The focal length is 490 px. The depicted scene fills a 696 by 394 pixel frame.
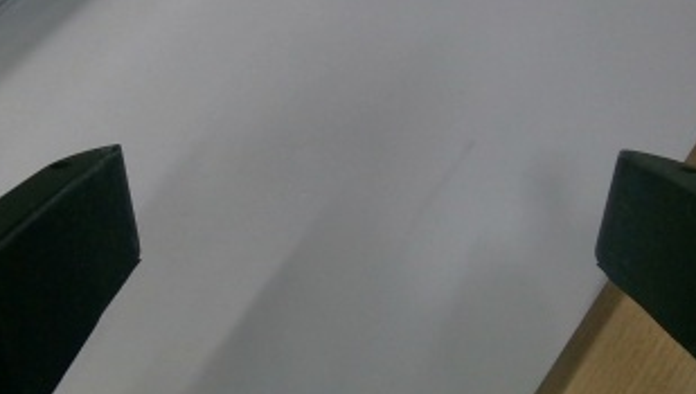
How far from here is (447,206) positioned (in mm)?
130

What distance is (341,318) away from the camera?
0.122 metres

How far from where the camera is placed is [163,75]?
170mm

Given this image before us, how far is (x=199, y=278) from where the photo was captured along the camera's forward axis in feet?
0.439

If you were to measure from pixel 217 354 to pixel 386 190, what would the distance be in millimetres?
61

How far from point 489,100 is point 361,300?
68mm

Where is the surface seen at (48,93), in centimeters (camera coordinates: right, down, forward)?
(-11.2, -3.9, 17.6)

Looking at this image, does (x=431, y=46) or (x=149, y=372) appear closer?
(x=149, y=372)

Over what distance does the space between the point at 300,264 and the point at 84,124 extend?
0.318ft

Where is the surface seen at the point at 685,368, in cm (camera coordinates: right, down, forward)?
(7.9, 4.0, 11.8)

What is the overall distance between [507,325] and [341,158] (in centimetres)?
6.2

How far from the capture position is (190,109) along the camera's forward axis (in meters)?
0.160

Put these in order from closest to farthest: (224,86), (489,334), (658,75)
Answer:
(489,334)
(658,75)
(224,86)

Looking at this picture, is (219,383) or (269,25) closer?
(219,383)

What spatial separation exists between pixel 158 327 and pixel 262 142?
60 mm

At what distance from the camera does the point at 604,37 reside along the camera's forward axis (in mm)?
144

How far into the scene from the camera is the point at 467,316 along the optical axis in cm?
11.7

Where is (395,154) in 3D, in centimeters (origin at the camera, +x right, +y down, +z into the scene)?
(1.3, -1.2, 14.0)

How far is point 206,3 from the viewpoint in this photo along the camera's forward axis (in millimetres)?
182

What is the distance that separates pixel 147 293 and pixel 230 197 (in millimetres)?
35

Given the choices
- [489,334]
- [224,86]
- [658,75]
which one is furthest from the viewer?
[224,86]

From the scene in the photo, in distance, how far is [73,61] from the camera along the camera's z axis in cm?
18.1

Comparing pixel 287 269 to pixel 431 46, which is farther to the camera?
pixel 431 46
